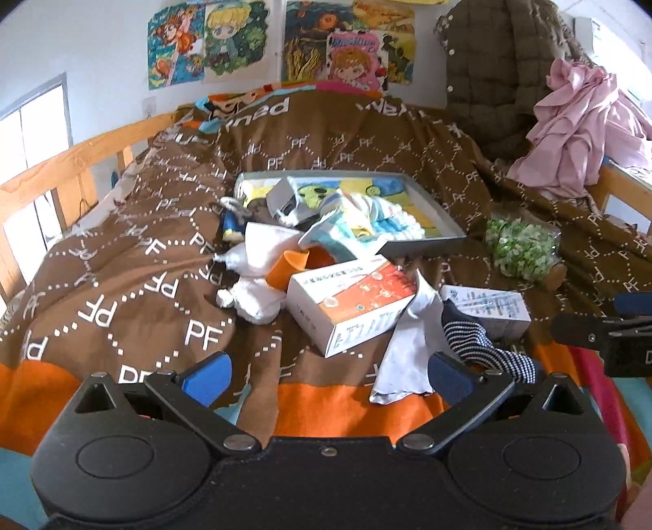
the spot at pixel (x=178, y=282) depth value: 0.282 m
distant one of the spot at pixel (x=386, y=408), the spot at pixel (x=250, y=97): the spot at pixel (x=250, y=97)
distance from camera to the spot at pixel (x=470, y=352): 0.273 m
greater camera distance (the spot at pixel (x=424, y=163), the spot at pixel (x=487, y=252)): the spot at pixel (x=424, y=163)
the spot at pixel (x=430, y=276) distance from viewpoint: 0.397 m
